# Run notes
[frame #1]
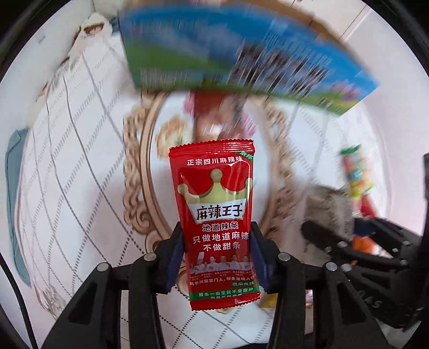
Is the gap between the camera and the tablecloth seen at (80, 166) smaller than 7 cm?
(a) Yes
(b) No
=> (b) No
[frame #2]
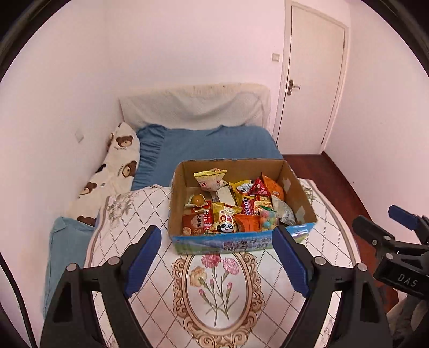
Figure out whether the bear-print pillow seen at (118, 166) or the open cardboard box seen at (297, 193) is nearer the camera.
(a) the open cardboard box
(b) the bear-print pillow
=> (a) the open cardboard box
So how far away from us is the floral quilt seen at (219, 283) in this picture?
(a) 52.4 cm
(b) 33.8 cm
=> (b) 33.8 cm
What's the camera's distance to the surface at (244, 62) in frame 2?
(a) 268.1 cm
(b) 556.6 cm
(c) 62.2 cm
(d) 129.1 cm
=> (d) 129.1 cm
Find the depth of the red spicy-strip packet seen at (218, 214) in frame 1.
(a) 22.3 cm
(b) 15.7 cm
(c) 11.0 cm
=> (c) 11.0 cm
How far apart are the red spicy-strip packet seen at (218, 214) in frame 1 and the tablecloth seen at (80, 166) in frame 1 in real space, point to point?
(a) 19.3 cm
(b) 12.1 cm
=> (a) 19.3 cm
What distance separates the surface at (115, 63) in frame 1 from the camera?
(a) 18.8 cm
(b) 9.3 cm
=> (a) 18.8 cm
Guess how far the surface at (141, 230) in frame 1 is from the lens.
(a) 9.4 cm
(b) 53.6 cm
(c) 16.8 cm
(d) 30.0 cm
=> (c) 16.8 cm
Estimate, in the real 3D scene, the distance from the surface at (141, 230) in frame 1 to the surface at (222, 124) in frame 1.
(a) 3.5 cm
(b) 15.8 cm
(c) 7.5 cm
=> (b) 15.8 cm
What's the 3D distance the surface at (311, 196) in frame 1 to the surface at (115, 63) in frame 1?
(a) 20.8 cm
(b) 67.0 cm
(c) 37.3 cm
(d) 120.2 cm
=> (c) 37.3 cm
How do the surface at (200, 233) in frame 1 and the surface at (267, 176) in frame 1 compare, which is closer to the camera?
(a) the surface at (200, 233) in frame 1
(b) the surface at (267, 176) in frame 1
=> (a) the surface at (200, 233) in frame 1
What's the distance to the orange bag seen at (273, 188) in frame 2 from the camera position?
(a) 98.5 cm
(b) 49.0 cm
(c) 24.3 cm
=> (b) 49.0 cm
